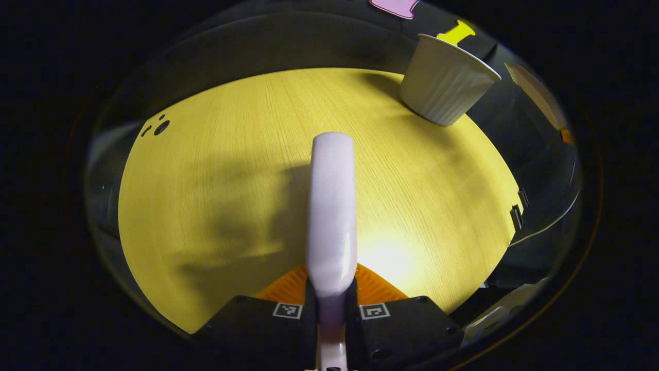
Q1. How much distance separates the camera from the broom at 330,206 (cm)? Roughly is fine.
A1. 11cm

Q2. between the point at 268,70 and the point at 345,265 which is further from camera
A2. The point at 268,70

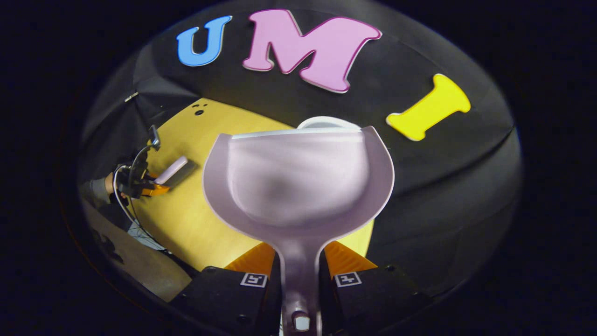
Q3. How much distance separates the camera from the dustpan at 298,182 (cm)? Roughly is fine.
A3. 18cm

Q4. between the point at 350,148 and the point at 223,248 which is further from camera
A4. The point at 223,248

